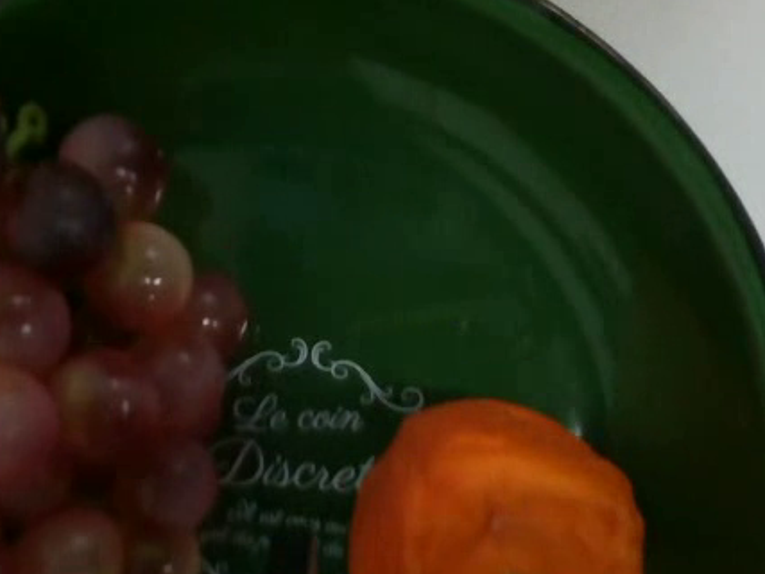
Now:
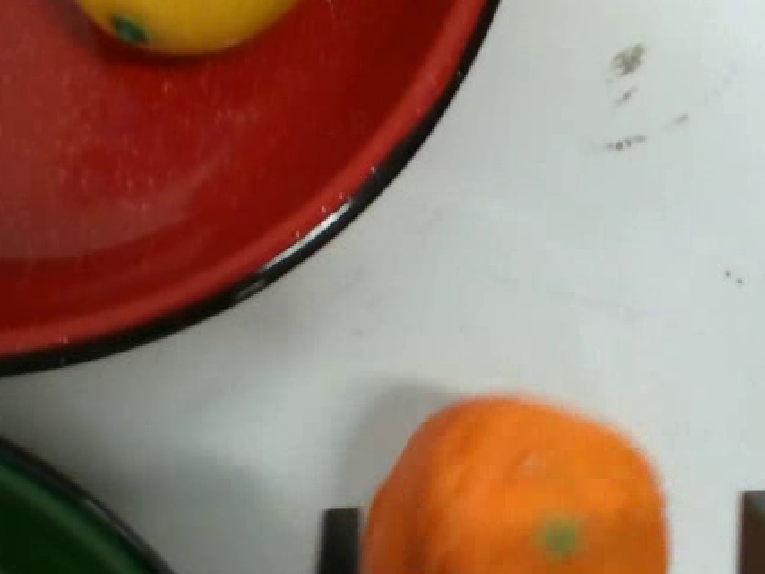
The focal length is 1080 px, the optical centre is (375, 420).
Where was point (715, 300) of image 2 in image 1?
out of view
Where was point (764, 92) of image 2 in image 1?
out of view
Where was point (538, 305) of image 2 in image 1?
out of view
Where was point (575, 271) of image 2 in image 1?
out of view
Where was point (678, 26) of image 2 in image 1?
out of view
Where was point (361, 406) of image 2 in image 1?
out of view
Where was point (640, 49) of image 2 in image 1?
out of view
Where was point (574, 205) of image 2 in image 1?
out of view
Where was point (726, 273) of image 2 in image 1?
out of view
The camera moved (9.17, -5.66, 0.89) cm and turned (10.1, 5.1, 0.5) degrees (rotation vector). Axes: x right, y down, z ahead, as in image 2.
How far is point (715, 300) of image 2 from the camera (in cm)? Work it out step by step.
In image 1: out of view, so can't triangulate
Depth by eye: about 24.5 cm
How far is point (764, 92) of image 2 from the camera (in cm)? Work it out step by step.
In image 1: out of view, so can't triangulate
Depth by eye: about 26.1 cm
